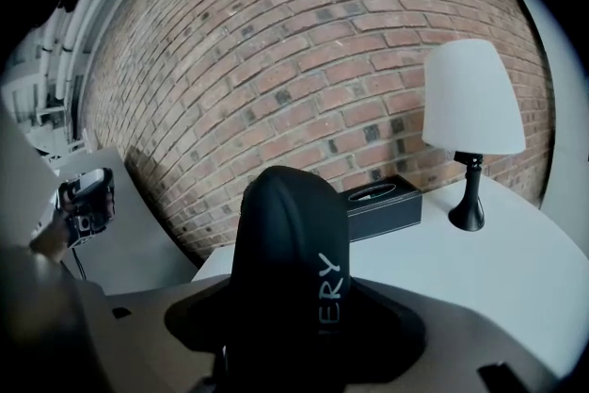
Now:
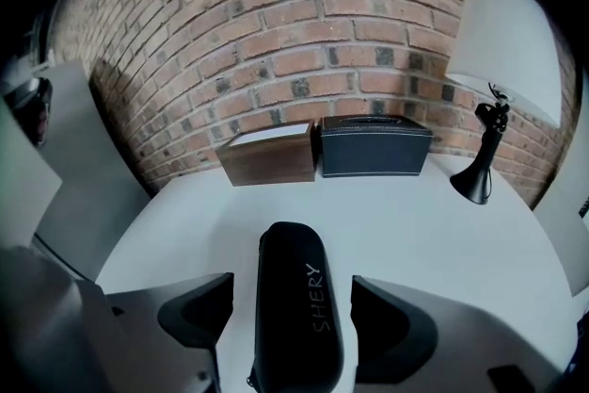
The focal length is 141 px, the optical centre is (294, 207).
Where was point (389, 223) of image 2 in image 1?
[399, 274]
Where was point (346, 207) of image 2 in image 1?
[367, 267]
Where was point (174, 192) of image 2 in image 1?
[219, 260]
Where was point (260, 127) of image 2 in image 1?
hidden
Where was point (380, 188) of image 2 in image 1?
[390, 245]
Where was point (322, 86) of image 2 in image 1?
[329, 171]
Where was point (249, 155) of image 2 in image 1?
hidden
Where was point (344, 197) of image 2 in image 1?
[364, 259]
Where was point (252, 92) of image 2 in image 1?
hidden
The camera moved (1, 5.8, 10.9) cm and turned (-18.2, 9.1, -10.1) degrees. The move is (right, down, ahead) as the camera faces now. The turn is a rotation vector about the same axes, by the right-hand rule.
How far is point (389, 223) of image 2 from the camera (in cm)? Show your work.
Match in image 1: (399, 274)
Lens distortion: too large to triangulate
Depth ~ 18.6 cm
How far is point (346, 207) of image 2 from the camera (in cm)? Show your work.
Match in image 1: (367, 267)
Lens distortion: too large to triangulate
Depth ~ 22.4 cm
